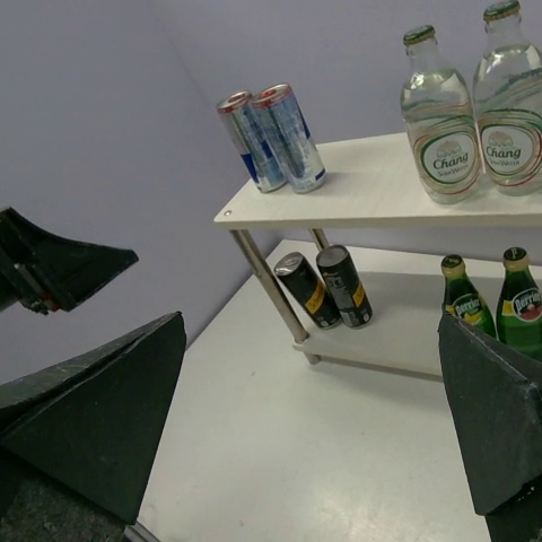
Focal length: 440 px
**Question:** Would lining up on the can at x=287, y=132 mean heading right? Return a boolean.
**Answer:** False

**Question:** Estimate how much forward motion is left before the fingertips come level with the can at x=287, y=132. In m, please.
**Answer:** 0.398m.

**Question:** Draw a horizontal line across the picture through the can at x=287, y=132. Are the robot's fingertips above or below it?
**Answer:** Below.

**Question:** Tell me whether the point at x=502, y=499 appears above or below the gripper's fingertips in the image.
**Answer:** Below.

